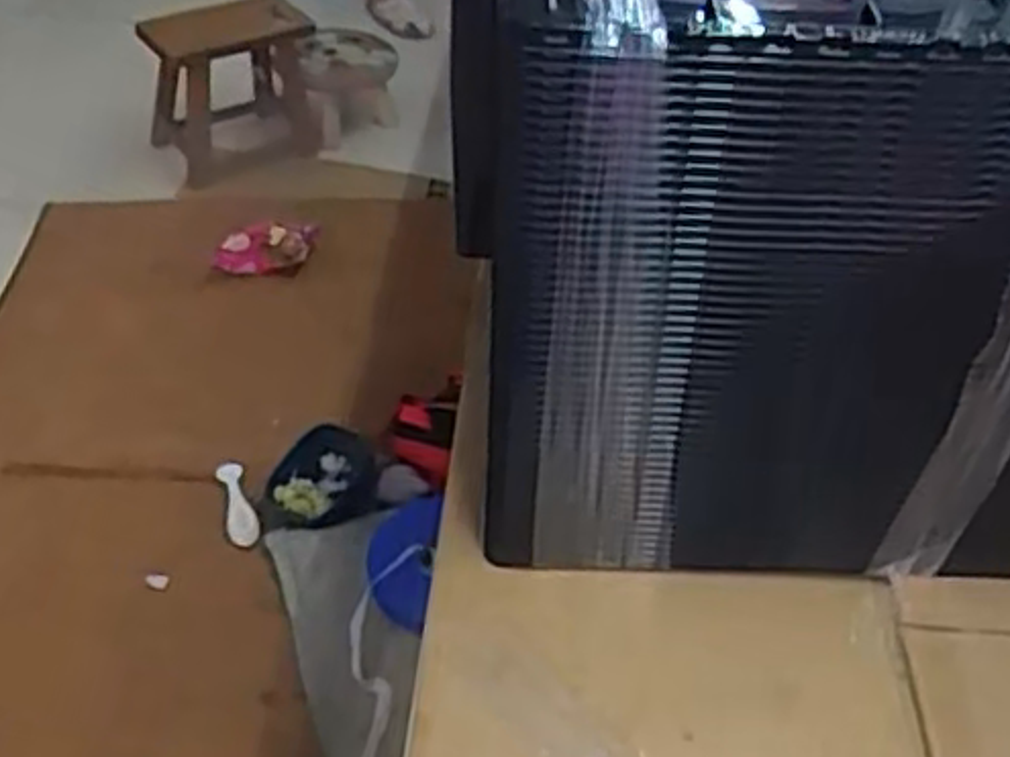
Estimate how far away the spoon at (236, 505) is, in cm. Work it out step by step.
Opposite edges: (229, 461), (247, 549)
Real size across the view ≈ 13.1 cm
Size in pixels = sqrt((247 - 229)^2 + (549 - 461)^2) = 90 px
Focal length ≈ 1210 px
Distance = focal length * real size / size in pixels = 1210 * 13.1 / 90 = 176.1 cm
